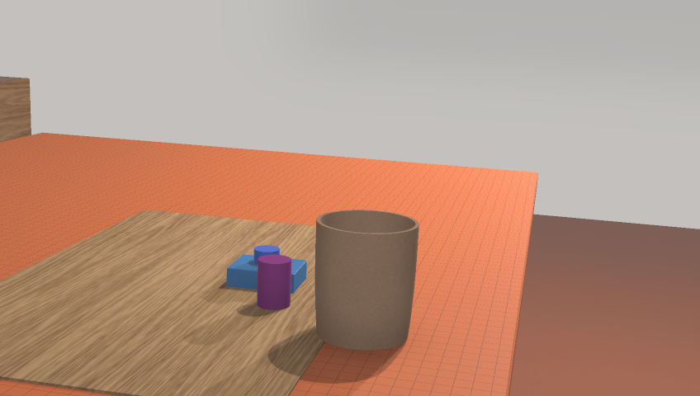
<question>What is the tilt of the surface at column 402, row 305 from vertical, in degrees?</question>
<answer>approximately 3°</answer>
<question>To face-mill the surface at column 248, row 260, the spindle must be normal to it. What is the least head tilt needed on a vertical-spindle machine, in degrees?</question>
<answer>approximately 0°</answer>
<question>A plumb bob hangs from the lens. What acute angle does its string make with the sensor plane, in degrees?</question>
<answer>approximately 12°</answer>
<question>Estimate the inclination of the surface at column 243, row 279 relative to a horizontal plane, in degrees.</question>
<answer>approximately 90°</answer>
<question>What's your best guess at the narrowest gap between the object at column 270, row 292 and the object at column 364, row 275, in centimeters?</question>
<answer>approximately 4.9 centimeters</answer>
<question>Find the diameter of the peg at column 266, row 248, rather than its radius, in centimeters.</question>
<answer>approximately 2.7 centimeters</answer>
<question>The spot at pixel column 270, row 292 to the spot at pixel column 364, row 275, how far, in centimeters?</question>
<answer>approximately 13.9 centimeters</answer>
